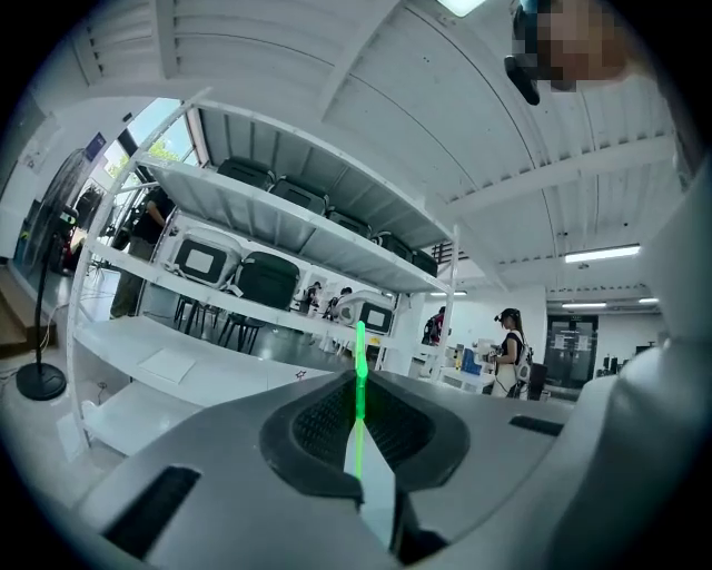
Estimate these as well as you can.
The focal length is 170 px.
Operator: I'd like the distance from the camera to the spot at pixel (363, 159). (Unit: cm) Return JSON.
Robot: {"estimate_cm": 156}
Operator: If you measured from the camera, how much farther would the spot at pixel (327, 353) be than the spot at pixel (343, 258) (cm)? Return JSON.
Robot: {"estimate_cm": 249}
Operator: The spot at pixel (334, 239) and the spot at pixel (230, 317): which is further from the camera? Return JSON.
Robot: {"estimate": "spot at pixel (230, 317)"}
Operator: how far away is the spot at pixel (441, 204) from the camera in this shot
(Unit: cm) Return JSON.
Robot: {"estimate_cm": 204}
